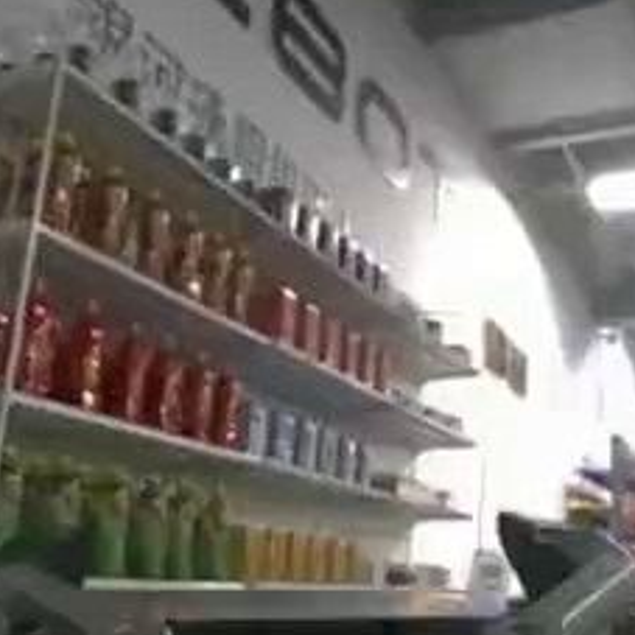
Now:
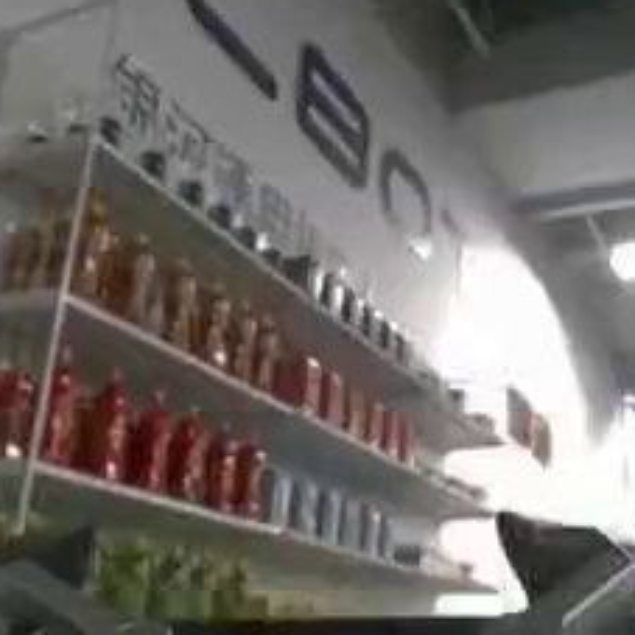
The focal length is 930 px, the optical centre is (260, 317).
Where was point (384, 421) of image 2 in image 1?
[361, 352]
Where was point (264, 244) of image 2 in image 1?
[239, 176]
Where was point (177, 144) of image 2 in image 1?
[150, 73]
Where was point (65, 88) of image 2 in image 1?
[33, 15]
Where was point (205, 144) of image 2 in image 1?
[178, 73]
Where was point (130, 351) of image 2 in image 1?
[105, 282]
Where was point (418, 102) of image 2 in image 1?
[394, 31]
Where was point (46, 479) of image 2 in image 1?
[22, 409]
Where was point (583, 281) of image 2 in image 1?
[560, 212]
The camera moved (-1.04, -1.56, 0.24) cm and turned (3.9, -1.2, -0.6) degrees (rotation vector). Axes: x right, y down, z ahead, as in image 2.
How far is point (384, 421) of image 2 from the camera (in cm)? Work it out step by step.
In image 1: (361, 352)
Lens distortion: small
With the camera's turn undone = (361, 352) rotated by (-3.9, 1.2, 0.6) degrees = (381, 417)
Parallax in y = 417 - 421 = -4 px, too small to triangulate
Depth by eye ≈ 313.7 cm
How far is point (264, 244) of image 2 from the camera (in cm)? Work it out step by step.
In image 1: (239, 176)
Lens distortion: small
With the camera's turn undone = (239, 176) rotated by (-3.9, 1.2, 0.6) degrees = (260, 240)
Parallax in x = 260 - 264 = -4 px, too small to triangulate
Depth by eye ≈ 241.3 cm
